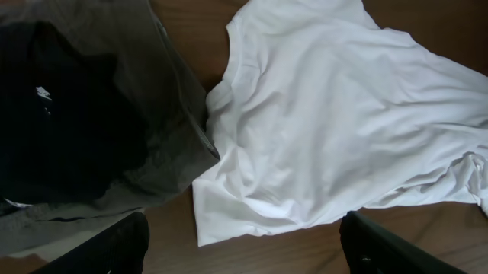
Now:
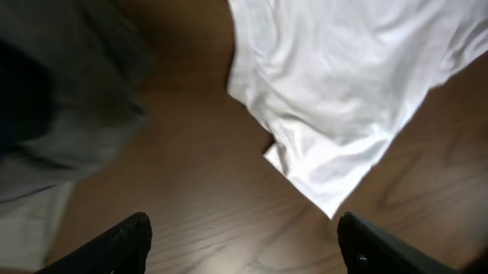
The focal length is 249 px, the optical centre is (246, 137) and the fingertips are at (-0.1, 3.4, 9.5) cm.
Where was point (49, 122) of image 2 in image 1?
[146, 157]
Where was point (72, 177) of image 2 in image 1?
[155, 202]
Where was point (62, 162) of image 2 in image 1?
[148, 189]
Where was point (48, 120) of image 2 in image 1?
[145, 156]
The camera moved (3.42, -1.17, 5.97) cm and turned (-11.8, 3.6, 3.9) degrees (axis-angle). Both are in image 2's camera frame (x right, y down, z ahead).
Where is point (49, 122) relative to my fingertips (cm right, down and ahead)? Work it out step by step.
Same point in image 1: (146, 157)
Lens distortion: small
With the camera's turn undone = (146, 157) rotated by (11.8, -3.6, -3.9) degrees = (127, 113)
Disparity in x = 127 - 49 = 78 px
Pixels from centre = 127 - 246 = -119 px
Depth = (focal length · move right - pixels from centre · move ahead) / disparity = (249 · 3.42 - (-119) · 5.97) / 78 = (851.58 - (-710.43)) / 78 = 1562.01 / 78 = 20.0 cm
Right of the camera ≈ -16.0 cm
Down from the camera ≈ -1.2 cm
Offset = (right, down, depth) - fingertips = (-16.0, -1.2, 20.0) - (-0.1, 3.4, 9.5) = (-15.9, -4.6, 10.5) cm
Between the fingers? no
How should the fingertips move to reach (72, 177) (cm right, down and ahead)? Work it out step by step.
Same point in image 1: (155, 202)
Lens distortion: small
With the camera's turn undone = (155, 202) rotated by (11.8, -3.6, -3.9) degrees = (143, 157)
Disparity in x = 143 - 72 = 71 px
Pixels from centre = 143 - 246 = -103 px
Depth = (focal length · move right - pixels from centre · move ahead) / disparity = (249 · 3.42 - (-103) · 5.97) / 71 = (851.58 - (-614.91)) / 71 = 1466.49 / 71 = 20.7 cm
Right of the camera ≈ -14.6 cm
Down from the camera ≈ 3.4 cm
Offset = (right, down, depth) - fingertips = (-14.6, 3.4, 20.7) - (-0.1, 3.4, 9.5) = (-14.5, 0.0, 11.2) cm
Between the fingers? no
